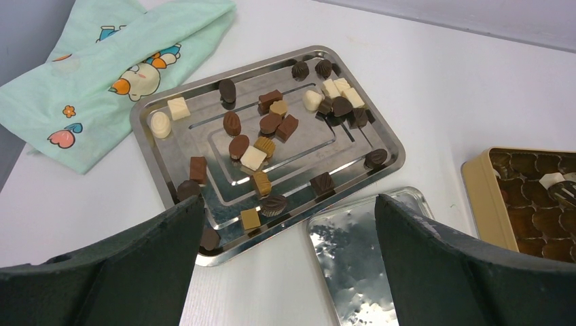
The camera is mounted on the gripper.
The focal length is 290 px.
(1) What's the depth of the point at (266, 100) in this frame?
1) 17.2 inches
2) 10.9 inches
3) 6.9 inches
Solution: 1) 17.2 inches
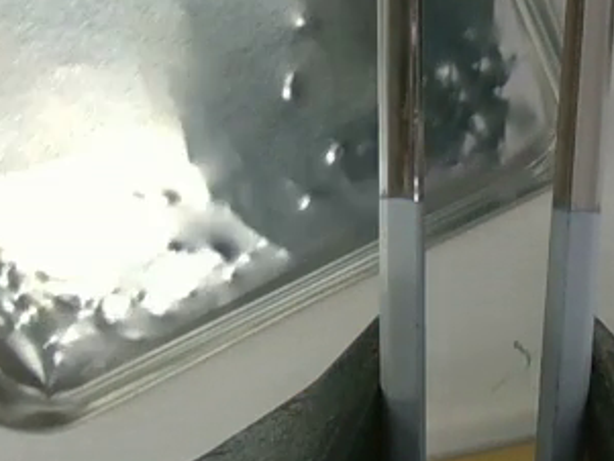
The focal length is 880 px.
(2) What's the depth of the point at (123, 131) in this frame?
1) 20.3 inches
2) 13.9 inches
3) 29.5 inches
4) 9.6 inches
Solution: 4) 9.6 inches
